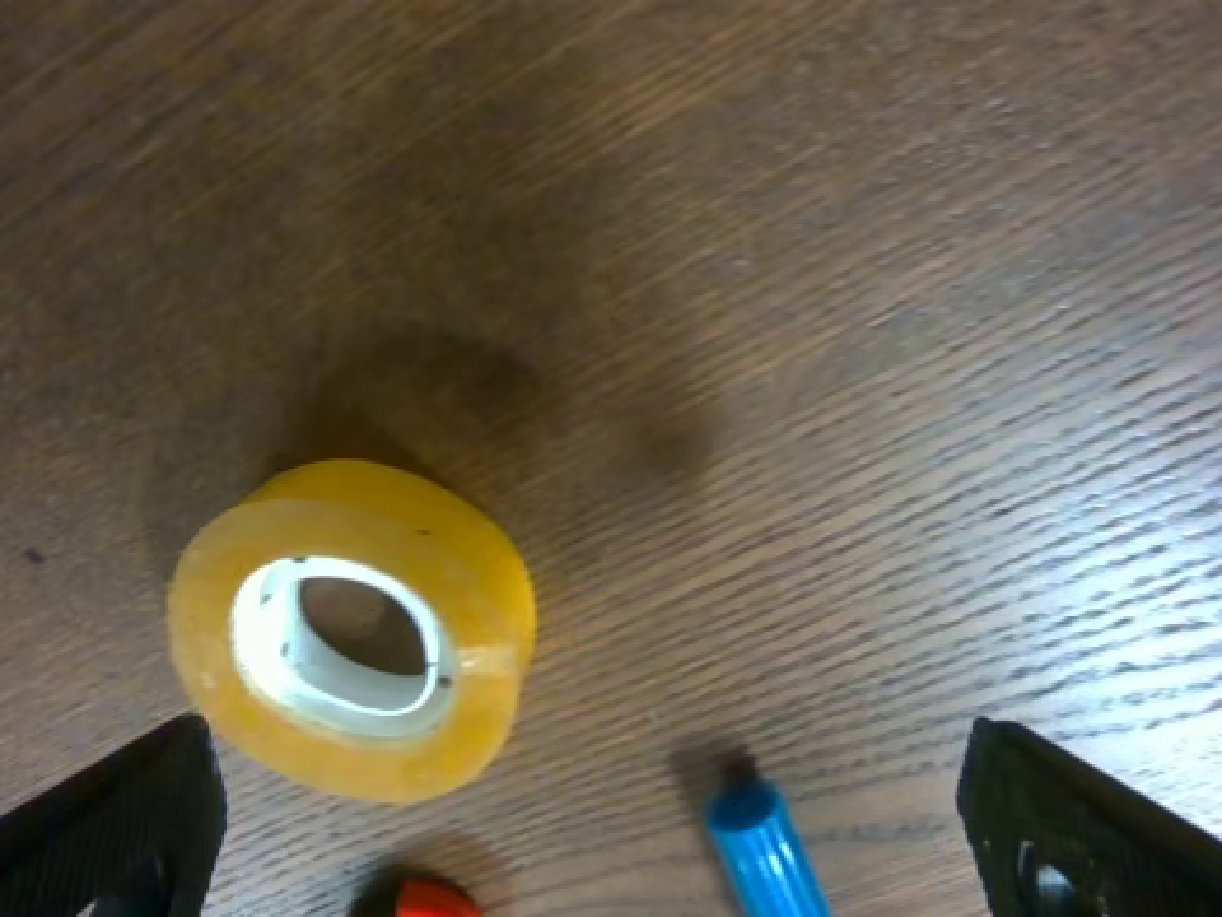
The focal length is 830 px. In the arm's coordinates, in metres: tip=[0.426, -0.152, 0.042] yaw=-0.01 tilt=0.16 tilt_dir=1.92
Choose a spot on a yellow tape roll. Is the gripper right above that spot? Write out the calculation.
Yellow tape roll: pixel (383, 737)
Going straight down, the gripper lands at: (615, 580)
Gap right in the image ≈ -0.038 m
Gap up in the image ≈ -0.022 m
Image right, in the arm's axes = (cos(yaw), sin(yaw)) = (cos(-0.01), sin(-0.01)) = (1.000, -0.010)
Image up, in the arm's axes = (-sin(yaw), cos(yaw)) = (0.010, 1.000)
Move = gap right * image right + gap up * image up = -0.038 * (1.000, -0.010) + (-0.022) * (0.010, 1.000) = (-0.038, -0.022) m
Target = tip + move = (0.426, -0.152) + (-0.038, -0.022) = (0.388, -0.174) m
Length of the move = sqrt((-0.038)^2 + (-0.022)^2) = 0.044 m
Lined up (within 0.02 m)? 0.044 >= 0.02, so no
